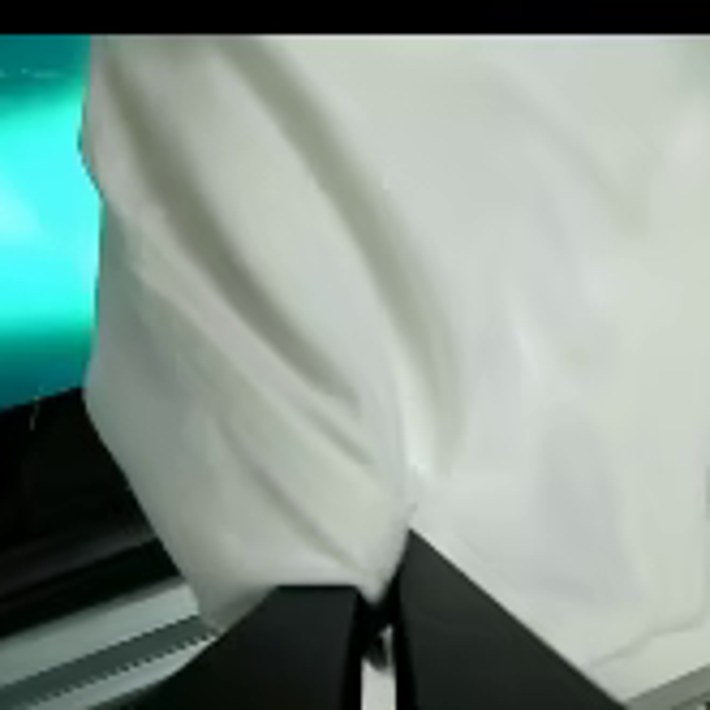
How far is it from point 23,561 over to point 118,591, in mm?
Around 30 mm, point to point.
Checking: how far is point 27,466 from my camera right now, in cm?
It's roughly 30.2 cm from the lens.
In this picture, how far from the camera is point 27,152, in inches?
Maybe 11.2 in.
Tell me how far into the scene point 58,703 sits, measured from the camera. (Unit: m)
It's roughly 0.315 m from the lens.
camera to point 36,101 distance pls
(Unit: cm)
It's about 28.2 cm away.
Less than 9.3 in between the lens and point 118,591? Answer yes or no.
No.
